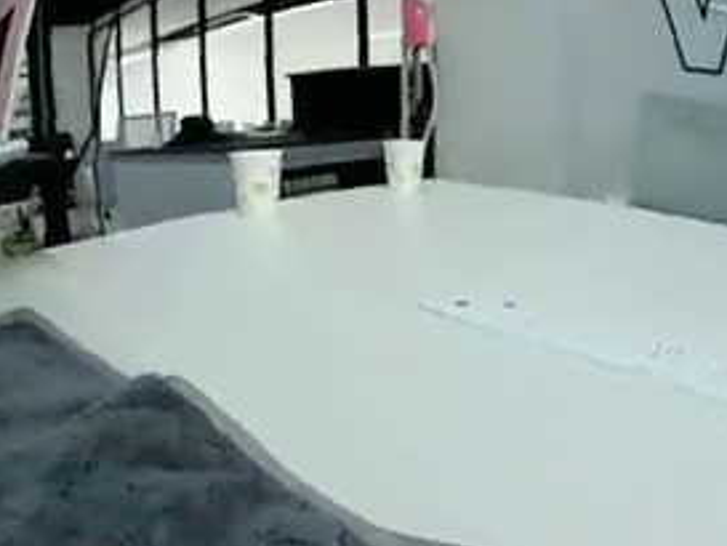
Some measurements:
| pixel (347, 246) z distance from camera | 23.5 inches. |
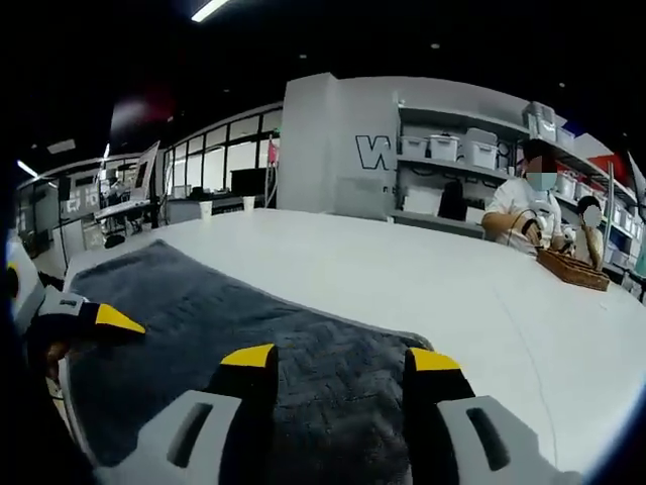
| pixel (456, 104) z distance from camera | 73.2 inches. |
